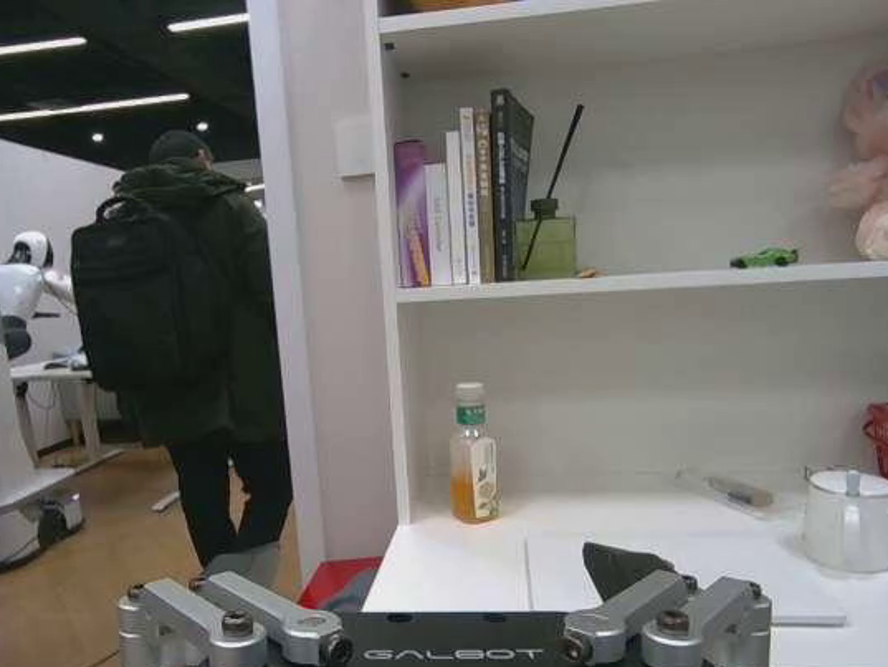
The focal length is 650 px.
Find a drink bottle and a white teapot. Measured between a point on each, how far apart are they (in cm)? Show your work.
Drink bottle: pixel (472, 457), depth ≈ 92.7 cm
White teapot: pixel (852, 518), depth ≈ 72.6 cm
Offset in the image plane ≈ 41.0 cm
Depth offset = 92.7 - 72.6 = 20.1 cm
Straight-line distance = √(offset in the image plane² + depth offset²) = √(41.0² + 20.1²) = 45.7 cm
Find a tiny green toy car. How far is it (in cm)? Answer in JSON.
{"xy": [763, 259], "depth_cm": 86.3}
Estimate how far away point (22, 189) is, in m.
4.371
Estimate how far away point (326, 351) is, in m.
1.183
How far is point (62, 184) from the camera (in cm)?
472.0
